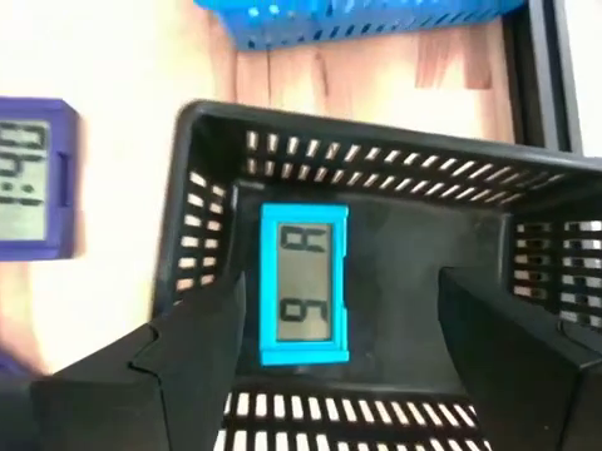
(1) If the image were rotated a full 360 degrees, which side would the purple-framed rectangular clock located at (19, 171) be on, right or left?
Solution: left
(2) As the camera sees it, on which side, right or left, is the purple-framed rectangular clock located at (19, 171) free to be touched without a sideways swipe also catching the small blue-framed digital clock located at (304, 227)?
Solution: left
